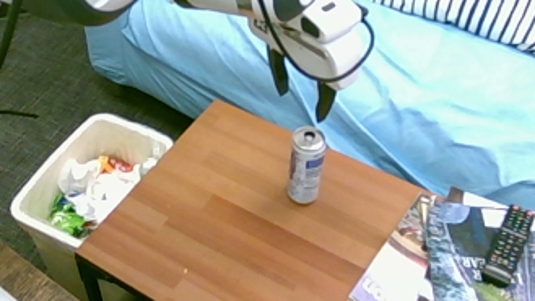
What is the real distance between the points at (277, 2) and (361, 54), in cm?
18.0
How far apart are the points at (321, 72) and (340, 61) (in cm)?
5.4
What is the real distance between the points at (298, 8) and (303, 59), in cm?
17.0
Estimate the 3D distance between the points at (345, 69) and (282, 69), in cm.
16.2
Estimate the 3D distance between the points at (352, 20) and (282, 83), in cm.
21.0
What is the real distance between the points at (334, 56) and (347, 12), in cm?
5.5
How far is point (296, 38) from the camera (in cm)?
86.5
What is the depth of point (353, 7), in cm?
79.7
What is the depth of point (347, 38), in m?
0.801
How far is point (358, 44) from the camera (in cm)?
80.9
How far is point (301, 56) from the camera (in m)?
0.875
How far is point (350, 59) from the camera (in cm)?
81.1
